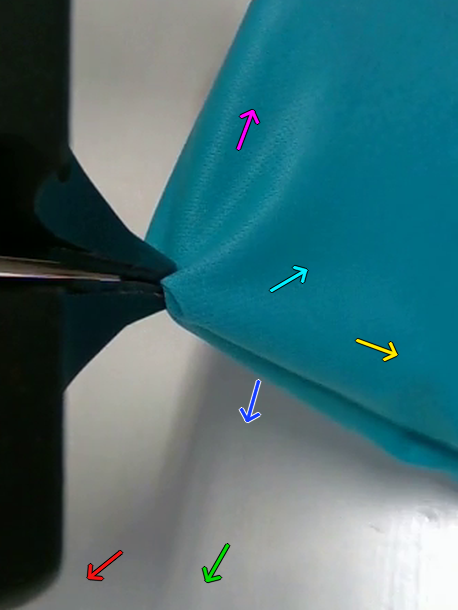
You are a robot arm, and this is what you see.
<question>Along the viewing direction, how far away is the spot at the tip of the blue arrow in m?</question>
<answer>0.262 m</answer>
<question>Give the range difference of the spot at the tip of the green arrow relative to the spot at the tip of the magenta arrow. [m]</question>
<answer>0.054 m</answer>
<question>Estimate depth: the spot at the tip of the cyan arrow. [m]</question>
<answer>0.178 m</answer>
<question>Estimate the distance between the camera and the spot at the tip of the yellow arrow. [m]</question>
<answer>0.199 m</answer>
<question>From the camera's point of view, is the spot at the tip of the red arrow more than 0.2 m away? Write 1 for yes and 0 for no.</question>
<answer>1</answer>
